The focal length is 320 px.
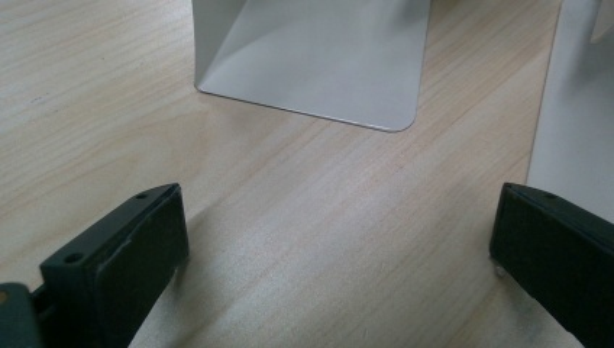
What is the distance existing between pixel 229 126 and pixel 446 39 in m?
0.10

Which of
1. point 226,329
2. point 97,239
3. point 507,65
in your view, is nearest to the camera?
point 97,239

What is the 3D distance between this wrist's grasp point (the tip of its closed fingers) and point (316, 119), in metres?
0.03

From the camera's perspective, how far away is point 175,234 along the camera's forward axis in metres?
0.08

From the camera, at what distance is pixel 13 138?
11.5 centimetres

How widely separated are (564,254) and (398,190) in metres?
0.05

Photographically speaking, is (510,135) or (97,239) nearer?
(97,239)

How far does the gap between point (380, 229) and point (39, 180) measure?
0.385ft

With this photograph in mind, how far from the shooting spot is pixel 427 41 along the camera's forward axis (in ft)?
0.46

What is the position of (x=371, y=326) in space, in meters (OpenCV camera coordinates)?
(0.018, 0.043, 0.088)

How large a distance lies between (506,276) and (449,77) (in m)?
0.08

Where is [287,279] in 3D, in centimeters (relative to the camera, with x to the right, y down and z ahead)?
(-0.6, 3.1, 9.4)

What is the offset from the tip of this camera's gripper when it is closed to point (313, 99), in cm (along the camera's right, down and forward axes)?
(-0.7, -3.7, 1.0)

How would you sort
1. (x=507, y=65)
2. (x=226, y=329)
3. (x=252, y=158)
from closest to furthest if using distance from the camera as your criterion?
(x=226, y=329) → (x=252, y=158) → (x=507, y=65)

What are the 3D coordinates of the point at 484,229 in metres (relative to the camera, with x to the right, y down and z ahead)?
(0.057, 0.018, 0.101)

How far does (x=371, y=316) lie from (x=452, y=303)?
2.4 centimetres

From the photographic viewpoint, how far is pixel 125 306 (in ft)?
0.20

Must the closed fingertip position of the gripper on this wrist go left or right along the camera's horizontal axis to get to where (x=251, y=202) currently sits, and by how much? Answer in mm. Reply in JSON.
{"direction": "left", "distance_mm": 28}

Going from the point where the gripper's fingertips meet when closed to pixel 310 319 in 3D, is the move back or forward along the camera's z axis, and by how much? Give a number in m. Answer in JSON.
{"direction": "back", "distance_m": 0.025}

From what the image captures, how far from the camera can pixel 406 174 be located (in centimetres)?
11.0

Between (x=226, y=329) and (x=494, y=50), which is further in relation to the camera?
(x=494, y=50)

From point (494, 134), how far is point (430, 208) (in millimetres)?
42

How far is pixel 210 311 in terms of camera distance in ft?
0.29

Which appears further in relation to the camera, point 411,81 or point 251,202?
point 411,81

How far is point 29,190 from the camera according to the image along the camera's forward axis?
106 mm

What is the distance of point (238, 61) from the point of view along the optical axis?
133 mm

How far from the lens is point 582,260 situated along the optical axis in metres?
0.06
